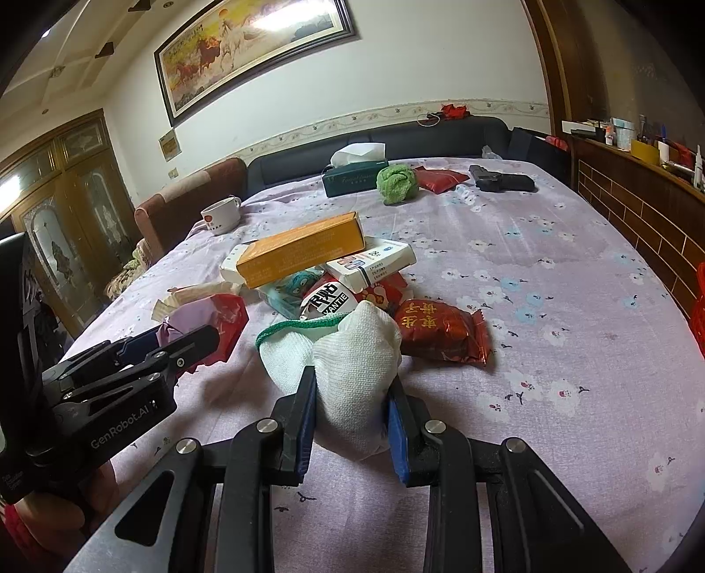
the green cuff @ [324, 321] distance from the red foil snack packet @ [445, 331]:
71 mm
the point at [433, 305] distance from the point at [476, 265]:
108 mm
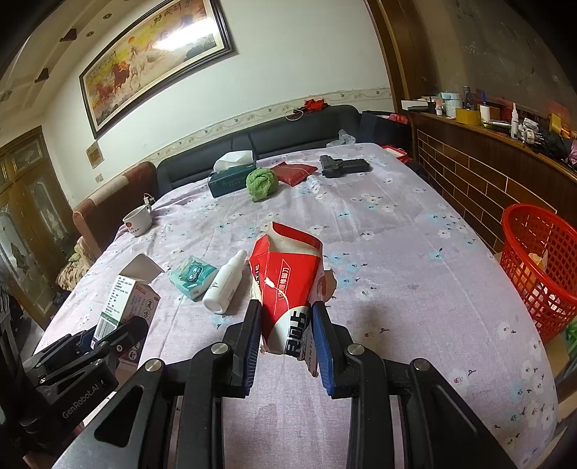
the point at [371, 251] distance from the red pouch @ [294, 172]:
340 mm
the torn red-and-white paper carton @ [288, 284] distance from the point at [347, 166]:
462 mm
